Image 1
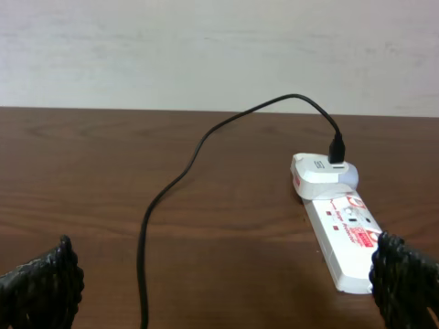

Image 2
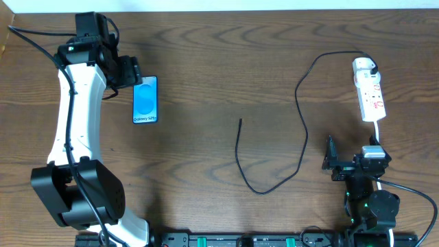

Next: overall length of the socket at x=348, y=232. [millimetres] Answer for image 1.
approximately 105 millimeters
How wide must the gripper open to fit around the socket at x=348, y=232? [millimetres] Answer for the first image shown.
approximately 64 millimeters
